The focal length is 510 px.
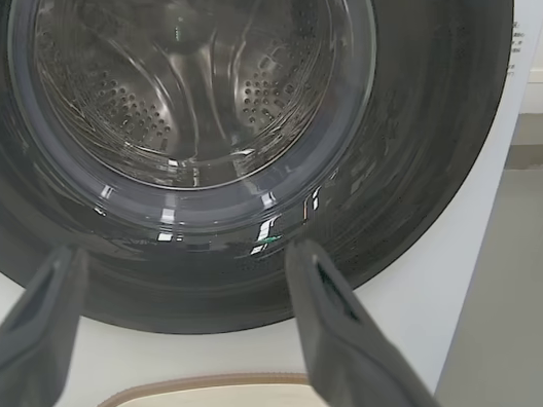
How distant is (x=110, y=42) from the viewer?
1.313 ft

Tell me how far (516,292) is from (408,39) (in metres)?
0.667

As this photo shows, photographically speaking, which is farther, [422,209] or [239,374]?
[239,374]

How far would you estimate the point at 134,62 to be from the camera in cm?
41.6

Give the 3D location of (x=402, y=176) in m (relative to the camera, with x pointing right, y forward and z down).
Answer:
(0.107, 0.434, -0.022)

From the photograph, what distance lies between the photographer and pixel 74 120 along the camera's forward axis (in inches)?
16.46

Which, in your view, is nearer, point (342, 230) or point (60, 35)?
point (60, 35)

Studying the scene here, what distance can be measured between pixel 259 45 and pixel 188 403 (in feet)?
1.198

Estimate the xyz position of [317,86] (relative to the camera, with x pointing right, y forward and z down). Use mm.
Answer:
(40, 445, -101)

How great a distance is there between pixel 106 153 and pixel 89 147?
0.054 ft

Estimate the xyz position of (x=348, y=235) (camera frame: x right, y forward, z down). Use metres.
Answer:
(0.065, 0.455, 0.029)

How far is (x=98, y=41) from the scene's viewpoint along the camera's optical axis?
396 millimetres

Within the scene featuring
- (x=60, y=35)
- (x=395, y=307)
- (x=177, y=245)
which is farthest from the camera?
(x=395, y=307)

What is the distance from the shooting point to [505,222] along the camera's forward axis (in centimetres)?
111.2

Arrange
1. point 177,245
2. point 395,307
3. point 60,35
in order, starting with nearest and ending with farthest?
point 60,35 < point 177,245 < point 395,307

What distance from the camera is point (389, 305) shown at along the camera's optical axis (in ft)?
1.812

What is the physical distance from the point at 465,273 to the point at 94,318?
1.217 feet

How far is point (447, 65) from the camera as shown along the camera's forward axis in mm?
392

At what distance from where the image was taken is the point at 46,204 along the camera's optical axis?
409mm

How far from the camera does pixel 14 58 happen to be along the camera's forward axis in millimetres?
363

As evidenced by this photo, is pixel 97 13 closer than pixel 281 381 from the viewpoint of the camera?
Yes

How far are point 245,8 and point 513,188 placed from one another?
40.71 inches

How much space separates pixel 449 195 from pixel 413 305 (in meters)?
0.165
